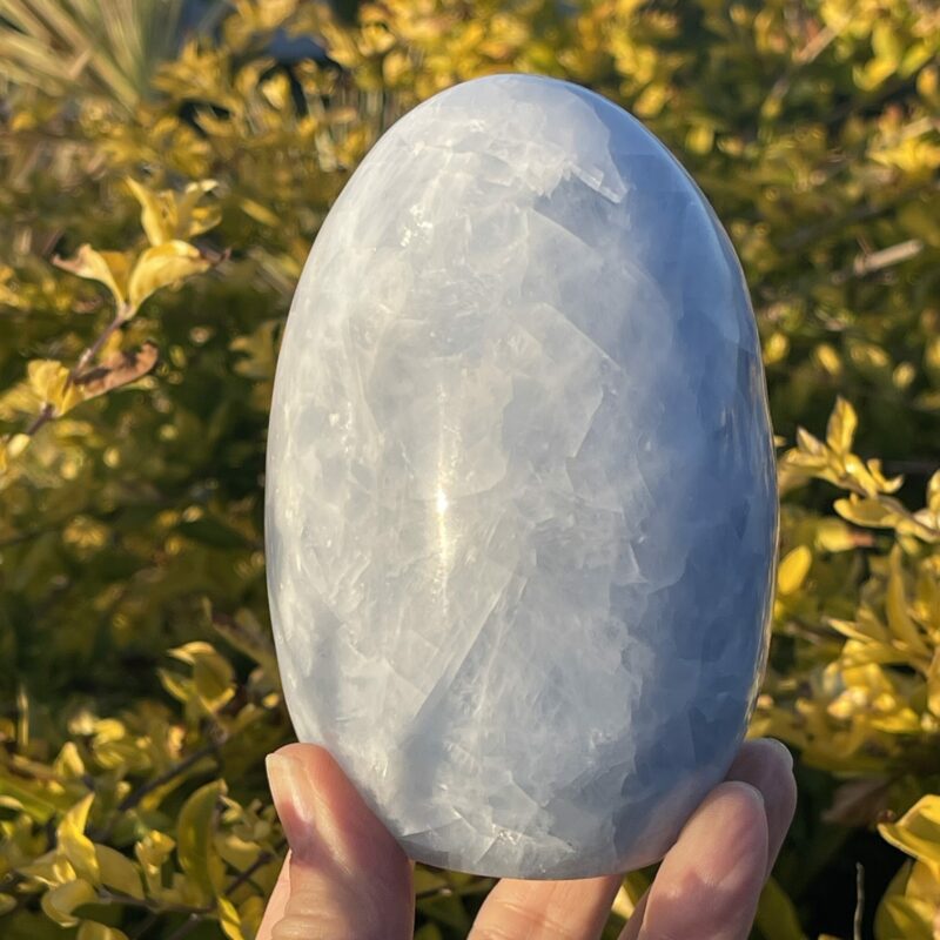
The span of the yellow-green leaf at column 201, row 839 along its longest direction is two centimetres.
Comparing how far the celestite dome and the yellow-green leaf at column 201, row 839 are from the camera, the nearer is the celestite dome.
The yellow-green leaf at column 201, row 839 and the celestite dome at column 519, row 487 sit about eleven centimetres from each other.
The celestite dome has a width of nine centimetres.
